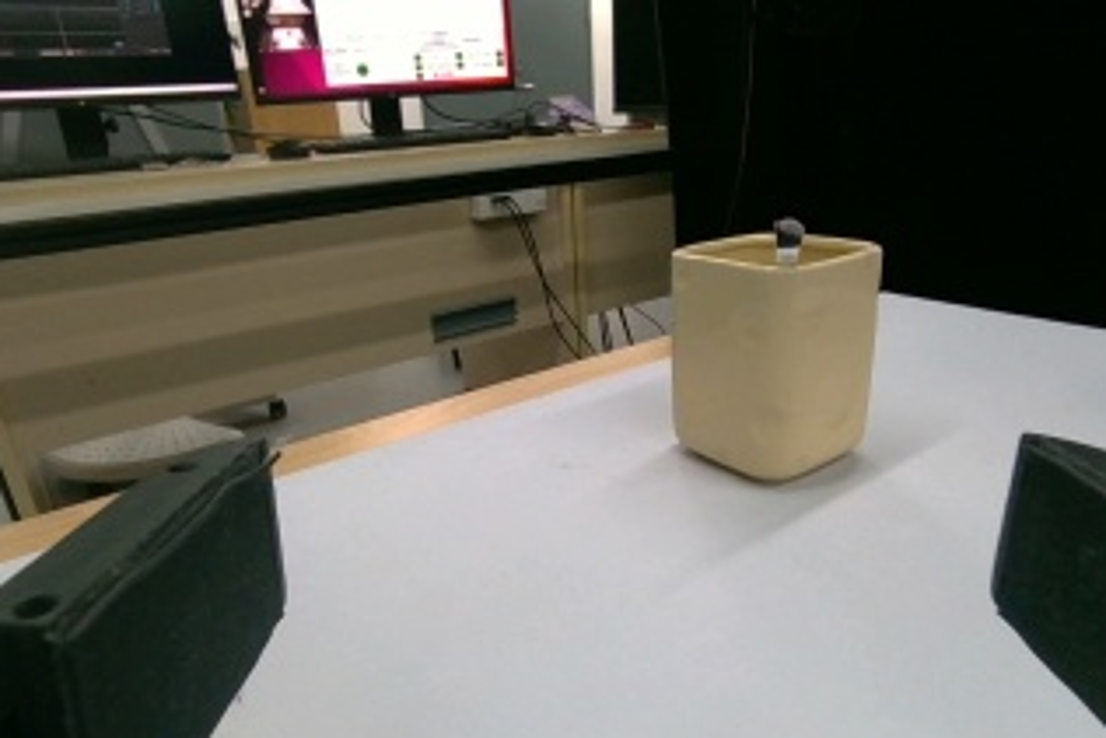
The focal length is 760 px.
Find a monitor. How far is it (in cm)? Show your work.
Pixel: (379, 50)
Edges: (250, 68), (512, 68)
Apparent size = 512 − 250 = 262 px
True size ≈ 58.6 cm
Depth = focal length × true size ÷ apparent size = 760 × 58.6 ÷ 262 = 170.0 cm
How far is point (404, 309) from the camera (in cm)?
157.5
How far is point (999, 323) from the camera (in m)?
0.61
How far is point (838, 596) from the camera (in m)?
0.29
